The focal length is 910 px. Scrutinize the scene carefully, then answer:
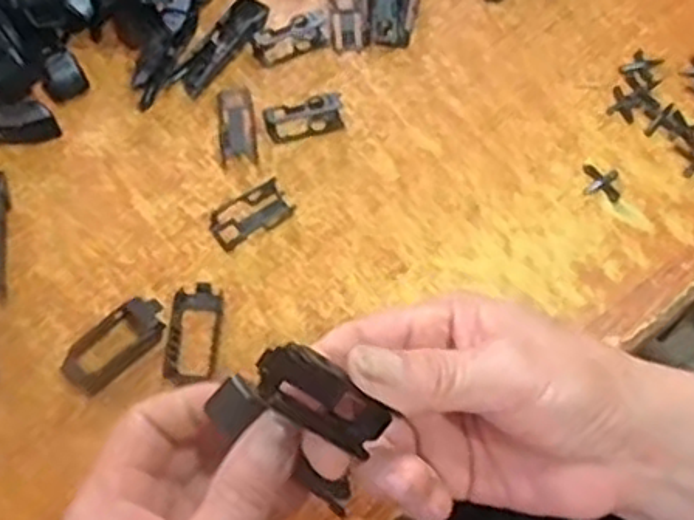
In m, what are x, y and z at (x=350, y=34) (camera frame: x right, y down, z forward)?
(0.002, -0.122, 0.494)

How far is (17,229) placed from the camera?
44.8 centimetres

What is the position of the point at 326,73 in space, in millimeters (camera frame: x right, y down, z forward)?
(-11, -99, 482)

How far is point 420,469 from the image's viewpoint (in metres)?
0.30

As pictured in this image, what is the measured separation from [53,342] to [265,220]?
114mm

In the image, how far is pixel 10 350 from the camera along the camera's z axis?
0.42 metres

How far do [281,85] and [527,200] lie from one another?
0.467 ft

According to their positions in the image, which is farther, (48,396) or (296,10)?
(296,10)

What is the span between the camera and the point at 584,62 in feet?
1.57

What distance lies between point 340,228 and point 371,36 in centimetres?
11.4

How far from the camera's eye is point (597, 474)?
0.32 metres

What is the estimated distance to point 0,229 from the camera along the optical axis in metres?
0.45

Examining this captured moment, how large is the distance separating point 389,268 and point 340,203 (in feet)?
0.14

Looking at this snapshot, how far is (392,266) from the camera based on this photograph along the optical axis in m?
0.43

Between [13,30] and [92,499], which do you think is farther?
[13,30]

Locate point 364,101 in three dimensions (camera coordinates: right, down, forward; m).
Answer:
(0.009, -0.083, 0.476)

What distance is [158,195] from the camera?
0.45 meters

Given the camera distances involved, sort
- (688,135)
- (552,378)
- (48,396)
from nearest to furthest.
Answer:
(552,378) → (48,396) → (688,135)

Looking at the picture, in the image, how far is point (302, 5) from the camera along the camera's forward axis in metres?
0.50

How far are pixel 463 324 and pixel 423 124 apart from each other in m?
0.16

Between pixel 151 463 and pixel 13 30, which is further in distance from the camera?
pixel 13 30

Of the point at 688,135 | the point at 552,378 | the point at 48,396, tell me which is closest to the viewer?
the point at 552,378

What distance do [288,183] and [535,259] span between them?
0.13 metres
